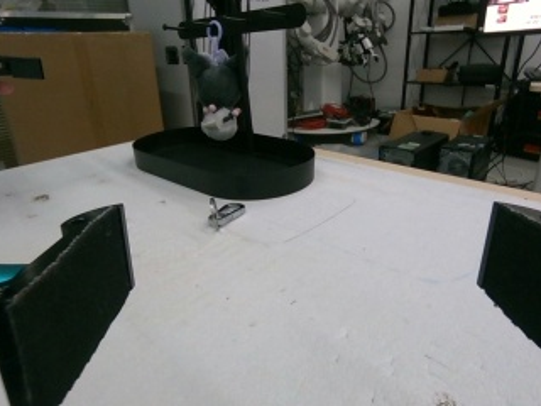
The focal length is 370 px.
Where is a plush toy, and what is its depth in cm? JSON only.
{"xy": [212, 66], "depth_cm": 50.4}
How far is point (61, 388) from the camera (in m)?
0.063
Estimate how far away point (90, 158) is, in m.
0.594
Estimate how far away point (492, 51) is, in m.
2.667
